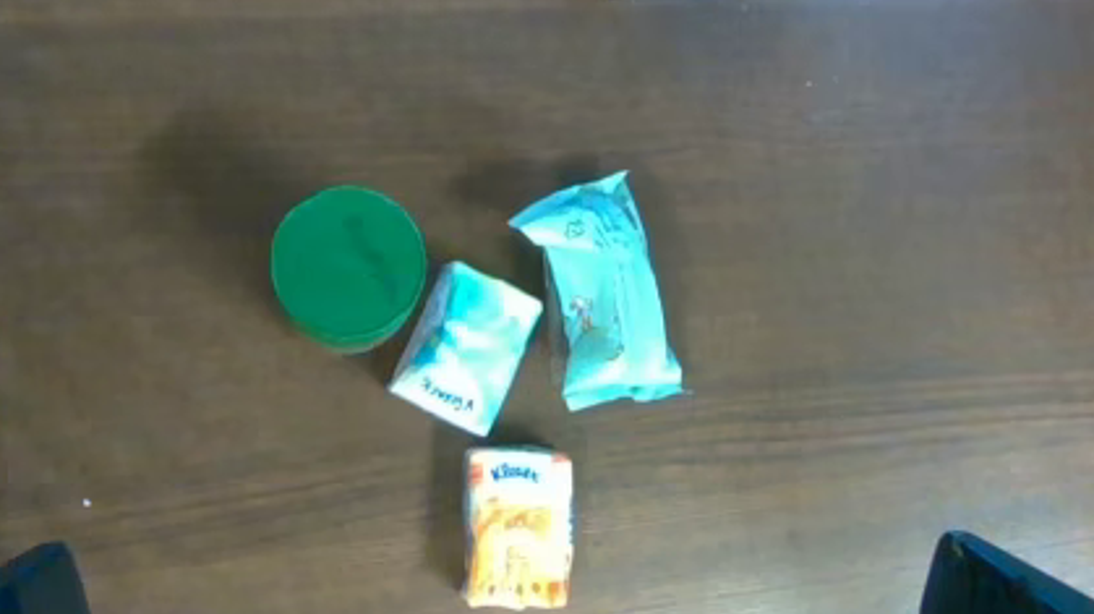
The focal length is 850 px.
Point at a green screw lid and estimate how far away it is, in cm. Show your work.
Location: (348, 257)
Endpoints: (314, 195), (385, 338)
Size in the image = √((385 - 314)² + (338 - 195)²) = 160 px
True size ≈ 6.8 cm
Depth = focal length × true size / size in the image = 850 × 6.8 / 160 = 36.1 cm
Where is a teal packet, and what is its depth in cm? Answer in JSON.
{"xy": [580, 223], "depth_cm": 42.0}
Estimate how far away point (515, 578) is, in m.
0.411
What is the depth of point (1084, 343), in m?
0.528
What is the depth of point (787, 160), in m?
0.506
